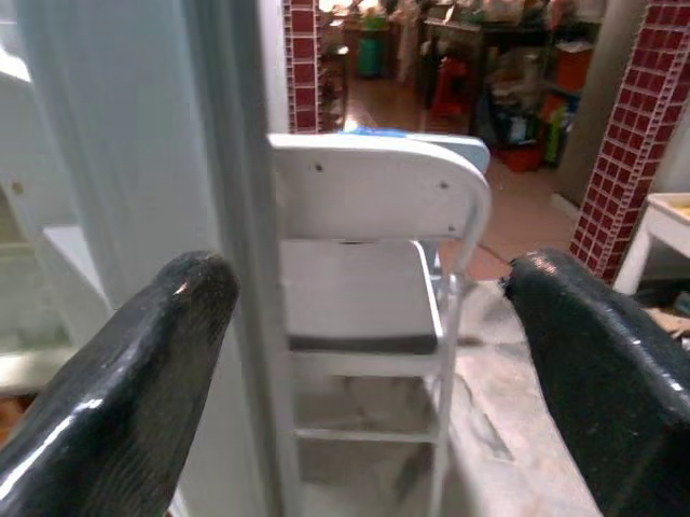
What's the distance from my viewpoint to the surface at x=451, y=240?
Approximately 61.9 centimeters
How far is the surface at x=417, y=143 to the white chair near x=372, y=280?
Approximately 33.3 centimeters
Depth estimate for the white chair near x=372, y=280, please.
Approximately 77.1 centimeters
